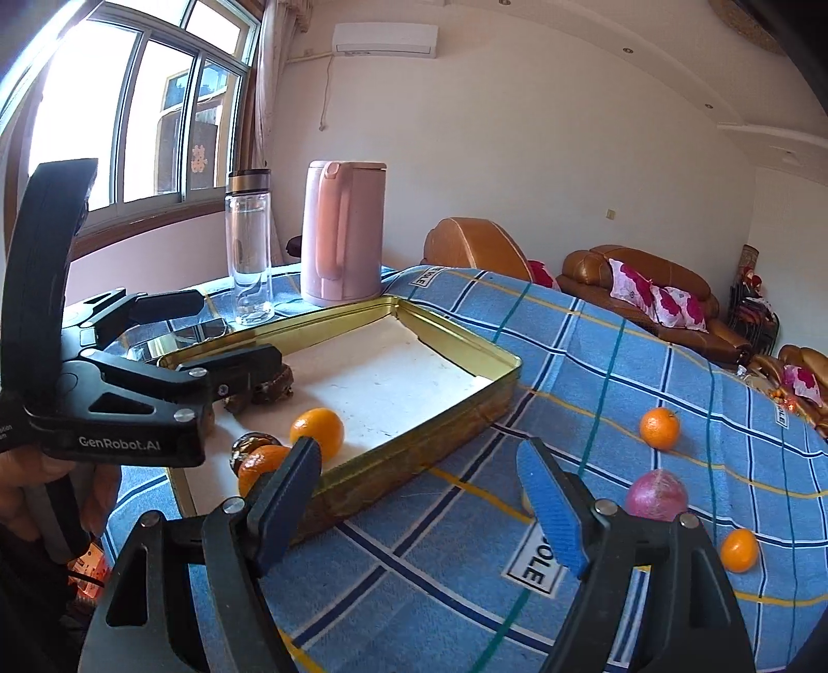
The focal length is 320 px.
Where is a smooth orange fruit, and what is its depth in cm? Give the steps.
Position in the image: (320, 424)
Endpoints: (296, 418), (342, 444)
Size in pixels = √((342 − 296)² + (444 − 418)²) = 53 px
Physical size ≈ 3.6 cm
Distance from the camera = focal length × physical size / size in pixels = 320 × 3.6 / 53 = 21.7 cm
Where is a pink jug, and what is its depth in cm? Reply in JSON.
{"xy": [346, 192], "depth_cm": 36.9}
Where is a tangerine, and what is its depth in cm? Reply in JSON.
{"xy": [265, 458], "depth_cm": 15.6}
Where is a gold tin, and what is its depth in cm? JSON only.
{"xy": [355, 484], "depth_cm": 17.1}
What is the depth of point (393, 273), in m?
0.616
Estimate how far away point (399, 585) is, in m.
0.143
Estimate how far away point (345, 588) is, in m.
0.138
